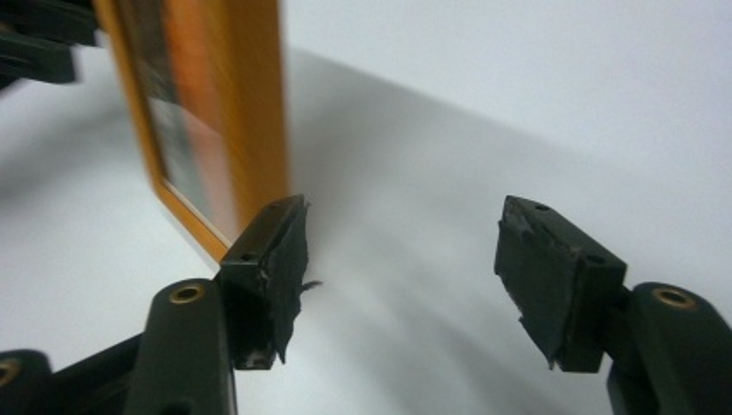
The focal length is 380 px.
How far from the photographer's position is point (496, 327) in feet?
0.498

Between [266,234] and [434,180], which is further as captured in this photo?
[434,180]

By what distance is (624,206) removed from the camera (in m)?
0.165

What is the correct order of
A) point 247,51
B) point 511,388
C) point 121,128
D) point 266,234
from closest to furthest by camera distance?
point 266,234
point 247,51
point 511,388
point 121,128

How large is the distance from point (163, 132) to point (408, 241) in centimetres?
13.8

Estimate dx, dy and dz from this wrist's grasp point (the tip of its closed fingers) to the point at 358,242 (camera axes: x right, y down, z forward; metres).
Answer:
(-0.012, 0.012, 0.079)

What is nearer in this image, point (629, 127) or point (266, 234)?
point (266, 234)

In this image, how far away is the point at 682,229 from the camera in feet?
0.504

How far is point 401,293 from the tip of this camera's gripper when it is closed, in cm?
6.7

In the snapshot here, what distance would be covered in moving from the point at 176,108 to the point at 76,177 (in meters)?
0.191

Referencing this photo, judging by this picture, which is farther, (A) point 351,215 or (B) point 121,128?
(B) point 121,128

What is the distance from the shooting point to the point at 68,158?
0.313 metres

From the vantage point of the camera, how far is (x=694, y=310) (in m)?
0.061

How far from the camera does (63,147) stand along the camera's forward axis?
325 millimetres

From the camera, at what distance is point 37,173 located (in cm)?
31.1

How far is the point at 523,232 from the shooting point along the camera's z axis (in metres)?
0.089

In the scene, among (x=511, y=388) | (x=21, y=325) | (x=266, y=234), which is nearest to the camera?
(x=266, y=234)

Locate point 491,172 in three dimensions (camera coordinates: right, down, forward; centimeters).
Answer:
(6.5, -1.8, 19.4)

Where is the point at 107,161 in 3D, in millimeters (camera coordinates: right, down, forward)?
(-203, -36, 294)

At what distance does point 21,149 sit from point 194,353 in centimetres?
41.6

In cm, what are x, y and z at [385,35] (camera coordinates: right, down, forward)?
(1.6, -13.3, 29.1)

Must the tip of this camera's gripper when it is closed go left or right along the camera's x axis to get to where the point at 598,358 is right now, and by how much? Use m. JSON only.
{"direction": "right", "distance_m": 0.037}

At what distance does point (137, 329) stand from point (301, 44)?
0.803 feet

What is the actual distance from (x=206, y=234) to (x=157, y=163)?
5.7 centimetres

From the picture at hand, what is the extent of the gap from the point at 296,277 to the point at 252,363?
0.072 feet

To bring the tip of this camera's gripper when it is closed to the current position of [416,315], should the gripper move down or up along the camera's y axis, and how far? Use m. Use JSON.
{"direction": "down", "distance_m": 0.040}

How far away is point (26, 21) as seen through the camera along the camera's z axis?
240 mm
